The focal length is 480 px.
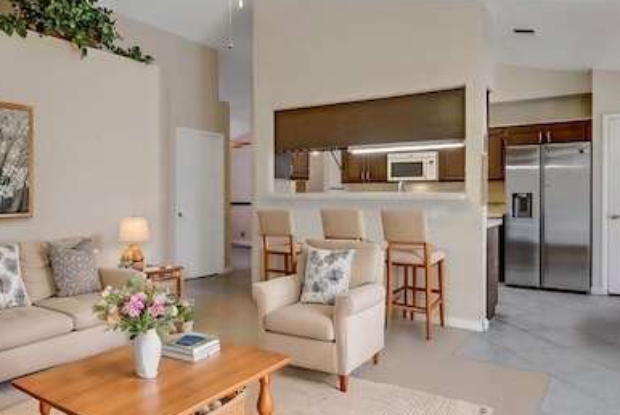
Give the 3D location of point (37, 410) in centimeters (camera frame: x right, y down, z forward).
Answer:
(-159, 119, 282)

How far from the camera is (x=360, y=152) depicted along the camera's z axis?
5.96 metres

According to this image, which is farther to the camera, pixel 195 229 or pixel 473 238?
pixel 195 229

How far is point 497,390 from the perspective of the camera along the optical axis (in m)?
3.11

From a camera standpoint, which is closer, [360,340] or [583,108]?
[360,340]

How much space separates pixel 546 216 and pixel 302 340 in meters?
4.35

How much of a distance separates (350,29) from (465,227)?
2.41 metres

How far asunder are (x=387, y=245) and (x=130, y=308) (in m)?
2.84

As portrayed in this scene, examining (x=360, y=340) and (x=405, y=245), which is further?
(x=405, y=245)

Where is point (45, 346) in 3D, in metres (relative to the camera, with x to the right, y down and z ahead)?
(-1.76, 0.93, 3.21)

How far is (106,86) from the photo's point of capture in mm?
4679

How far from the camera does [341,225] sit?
4.60 metres

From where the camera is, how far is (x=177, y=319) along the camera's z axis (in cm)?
228

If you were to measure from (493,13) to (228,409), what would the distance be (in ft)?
14.0

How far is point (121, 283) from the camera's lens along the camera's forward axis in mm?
3911

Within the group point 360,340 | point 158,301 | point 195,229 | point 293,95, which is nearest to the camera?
point 158,301

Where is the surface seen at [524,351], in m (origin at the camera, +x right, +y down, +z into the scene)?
(1.72, 1.15, 3.86)

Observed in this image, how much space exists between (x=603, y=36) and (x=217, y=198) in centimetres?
525

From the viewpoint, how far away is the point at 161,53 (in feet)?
20.7

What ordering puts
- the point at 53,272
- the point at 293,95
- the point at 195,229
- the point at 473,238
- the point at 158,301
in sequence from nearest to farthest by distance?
the point at 158,301 < the point at 53,272 < the point at 473,238 < the point at 293,95 < the point at 195,229

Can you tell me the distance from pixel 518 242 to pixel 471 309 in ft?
7.42

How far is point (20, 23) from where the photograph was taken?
3959 millimetres

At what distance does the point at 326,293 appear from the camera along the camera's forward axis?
133 inches
